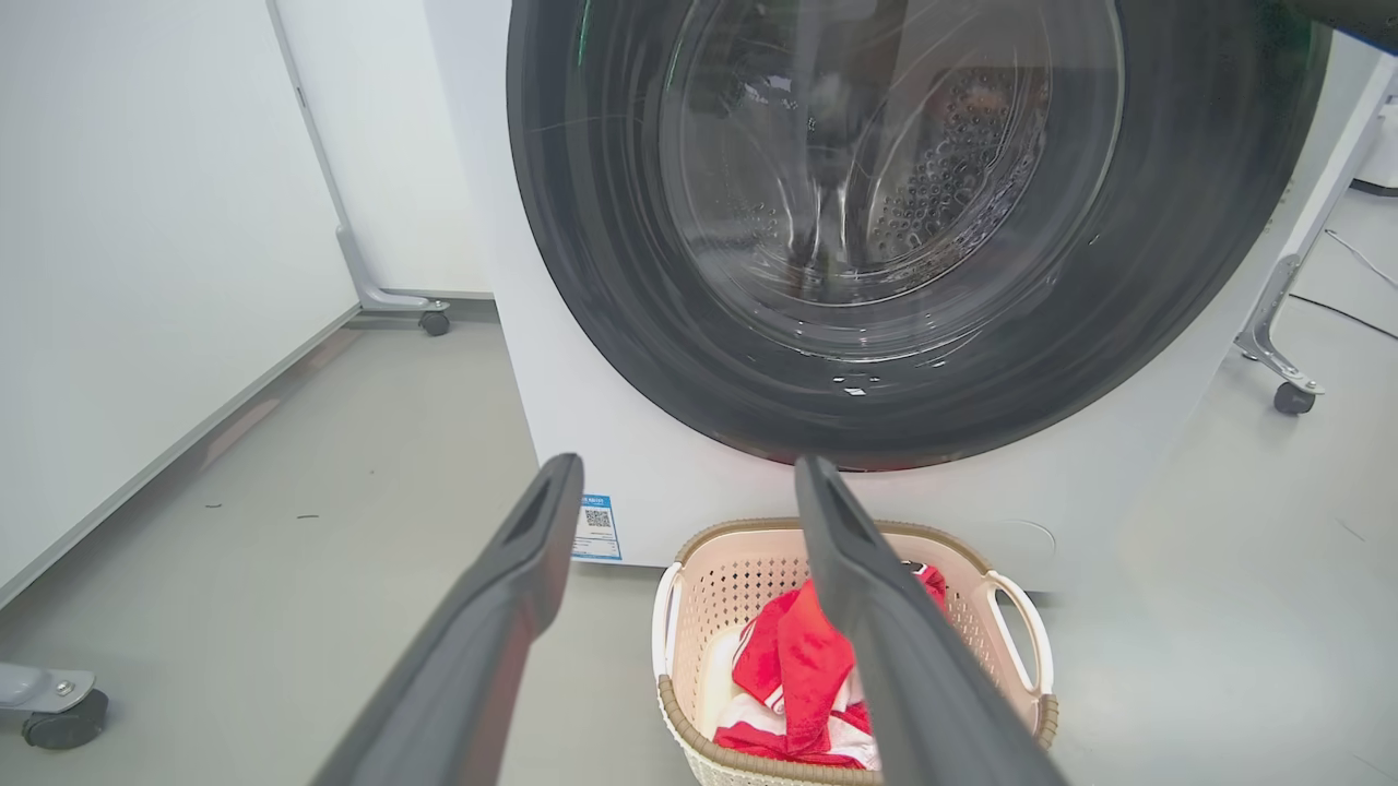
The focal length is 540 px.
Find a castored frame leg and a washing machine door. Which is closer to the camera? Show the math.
Castored frame leg: at (1295, 395), depth ≈ 85.5 cm
Washing machine door: at (613, 273), depth ≈ 40.0 cm
Compare the depths: 40.0 < 85.5
Closer: washing machine door
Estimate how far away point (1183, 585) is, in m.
0.593
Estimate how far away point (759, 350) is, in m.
0.436
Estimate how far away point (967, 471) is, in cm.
47.9
